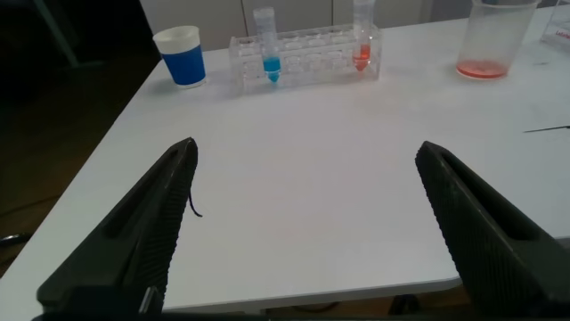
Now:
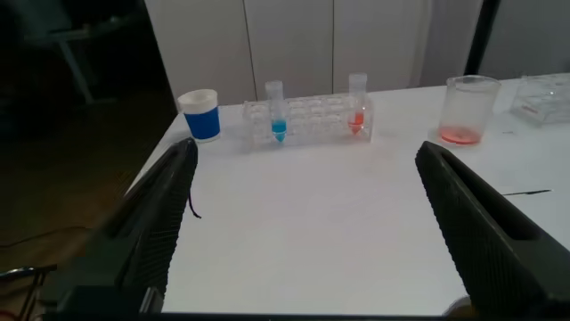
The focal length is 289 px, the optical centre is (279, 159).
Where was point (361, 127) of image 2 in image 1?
[367, 62]
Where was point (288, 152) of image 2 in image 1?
[283, 94]
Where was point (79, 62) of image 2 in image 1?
[58, 21]
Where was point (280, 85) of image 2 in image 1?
[271, 12]
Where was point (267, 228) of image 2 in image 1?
[260, 176]
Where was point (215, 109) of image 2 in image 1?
[198, 48]
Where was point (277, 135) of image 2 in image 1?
[270, 74]
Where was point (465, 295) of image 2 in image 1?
hidden
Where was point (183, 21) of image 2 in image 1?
out of view
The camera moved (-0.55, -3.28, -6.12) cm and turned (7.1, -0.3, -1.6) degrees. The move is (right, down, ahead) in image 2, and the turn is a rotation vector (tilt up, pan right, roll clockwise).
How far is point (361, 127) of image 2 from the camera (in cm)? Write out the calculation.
Match in image 1: (367, 62)
Lens distortion: small
Without the rotation = (367, 62) rotated by (-7.1, 0.3, 1.6) degrees = (368, 103)
Shift in y = 103 - 127 = -24 px
Pixels from centre = 103 - 159 = -56 px
Depth = (focal length × move down - pixels from centre × move ahead) / shift = (289 × (-3.28) - (-56) × (-6.12)) / (-24) = (-947.92 - 342.72) / (-24) = -1290.64 / (-24) = 53.8 cm
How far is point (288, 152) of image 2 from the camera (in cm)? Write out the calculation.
Match in image 1: (283, 94)
Lens distortion: small
Without the rotation = (283, 94) rotated by (-7.1, 0.3, 1.6) degrees = (286, 131)
Shift in y = 131 - 152 = -21 px
Pixels from centre = 131 - 159 = -28 px
Depth = (focal length × move down - pixels from centre × move ahead) / shift = (289 × (-3.28) - (-28) × (-6.12)) / (-21) = (-947.92 - 171.36) / (-21) = -1119.28 / (-21) = 53.3 cm
